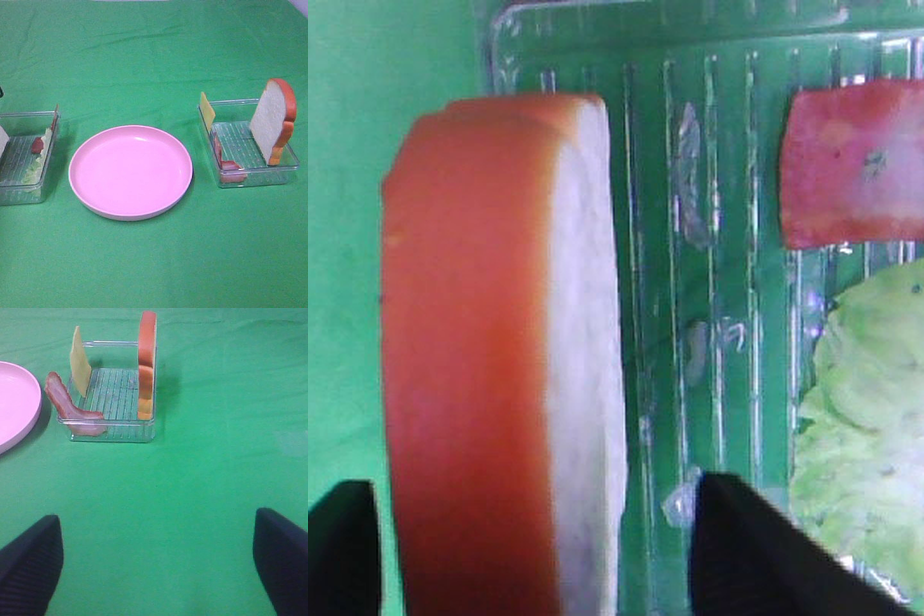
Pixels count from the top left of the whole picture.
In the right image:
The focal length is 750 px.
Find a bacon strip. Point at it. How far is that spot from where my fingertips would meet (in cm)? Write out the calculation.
Where the fingertips would meet: at (532, 530), depth: about 12.1 cm
Bacon strip: at (901, 160), depth: about 20.9 cm
Forward = object depth - fingertip depth = 20.9 - 12.1 = 8.8 cm
Right of the fingertips: about 10.2 cm
Down from the fingertips: about -7.9 cm
Distance = sqrt(forward^2 + right^2 + down^2) = sqrt(8.8^2 + 10.2^2 + (-7.9)^2) = 15.6 cm
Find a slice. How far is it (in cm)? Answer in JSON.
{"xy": [505, 412], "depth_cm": 7.7}
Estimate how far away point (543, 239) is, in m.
0.081
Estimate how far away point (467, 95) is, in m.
0.201
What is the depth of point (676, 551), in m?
0.235
